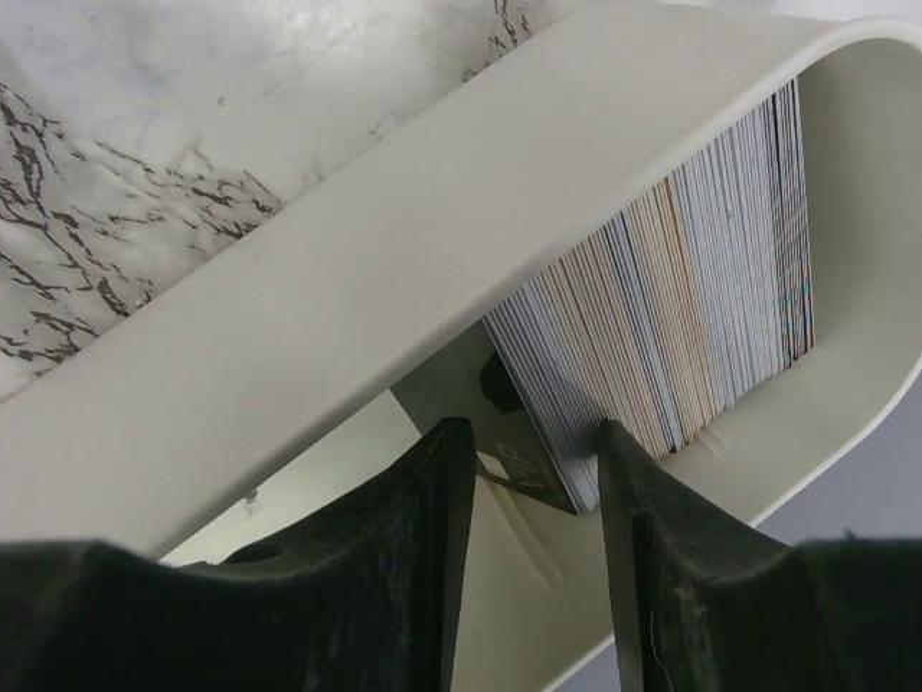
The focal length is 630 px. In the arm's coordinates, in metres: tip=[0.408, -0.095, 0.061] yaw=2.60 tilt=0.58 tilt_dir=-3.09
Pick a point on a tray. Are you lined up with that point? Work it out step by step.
Tray: at (373, 289)
Spot straight below the gripper: (533, 429)
Offset right in the picture ≈ -0.033 m
Offset up in the picture ≈ 0.049 m
Picture right, in the arm's axes = (cos(yaw), sin(yaw)) = (cos(2.60), sin(2.60)) = (-0.857, 0.516)
Picture up, in the arm's axes = (-sin(yaw), cos(yaw)) = (-0.516, -0.857)
Move = offset right × picture right + offset up × picture up = -0.033 × (-0.857, 0.516) + 0.049 × (-0.516, -0.857) = (0.003, -0.059) m
Goal = tip + move = (0.408, -0.095) + (0.003, -0.059) = (0.411, -0.154) m
Distance to move = √(0.003² + (-0.059)²) = 0.059 m
Lined up (within 0.02 m)? 0.059 ≥ 0.02, so no
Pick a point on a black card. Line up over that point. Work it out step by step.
Black card: at (532, 459)
Spot straight below the gripper: (533, 429)
Offset right in the picture ≈ -0.001 m
Offset up in the picture ≈ -0.010 m
Picture right, in the arm's axes = (cos(yaw), sin(yaw)) = (cos(2.60), sin(2.60)) = (-0.857, 0.516)
Picture up, in the arm's axes = (-sin(yaw), cos(yaw)) = (-0.516, -0.857)
Move = offset right × picture right + offset up × picture up = -0.001 × (-0.857, 0.516) + (-0.010) × (-0.516, -0.857) = (0.006, 0.008) m
Goal = tip + move = (0.408, -0.095) + (0.006, 0.008) = (0.414, -0.087) m
Distance to move = √(0.006² + 0.008²) = 0.010 m
Lined up before moving (within 0.02 m)? 0.010 < 0.02, so yes
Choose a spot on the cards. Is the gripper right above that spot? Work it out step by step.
Cards: at (690, 289)
Spot straight below the gripper: (533, 429)
Offset right in the picture ≈ 0.036 m
Offset up in the picture ≈ 0.032 m
Picture right, in the arm's axes = (cos(yaw), sin(yaw)) = (cos(2.60), sin(2.60)) = (-0.857, 0.516)
Picture up, in the arm's axes = (-sin(yaw), cos(yaw)) = (-0.516, -0.857)
Move = offset right × picture right + offset up × picture up = 0.036 × (-0.857, 0.516) + 0.032 × (-0.516, -0.857) = (-0.047, -0.009) m
Goal = tip + move = (0.408, -0.095) + (-0.047, -0.009) = (0.361, -0.104) m
Distance to move = √((-0.047)² + (-0.009)²) = 0.048 m
Lined up (within 0.02 m)? 0.048 ≥ 0.02, so no
